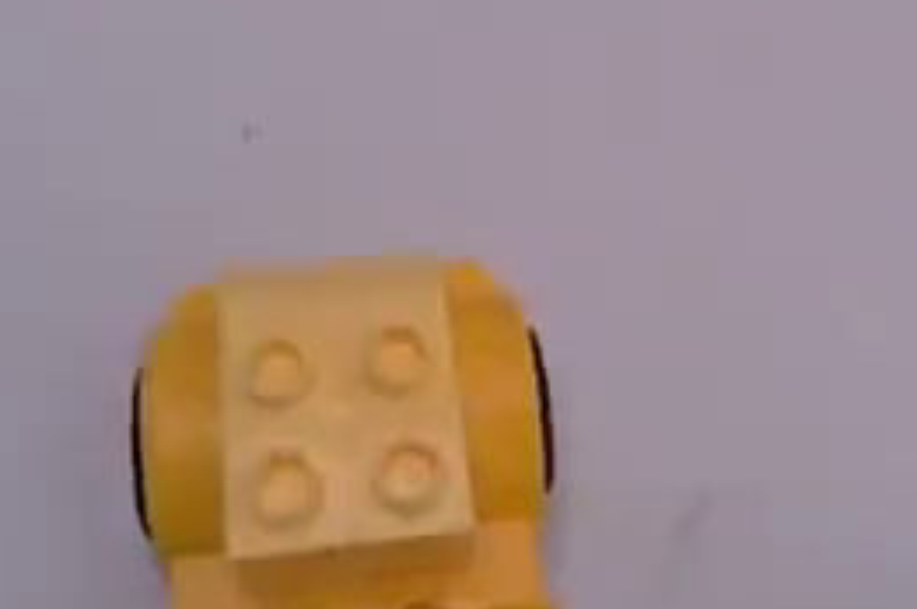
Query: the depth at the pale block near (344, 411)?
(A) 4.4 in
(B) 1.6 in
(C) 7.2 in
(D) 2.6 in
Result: C
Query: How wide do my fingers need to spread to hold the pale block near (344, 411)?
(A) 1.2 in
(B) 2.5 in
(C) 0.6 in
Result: A
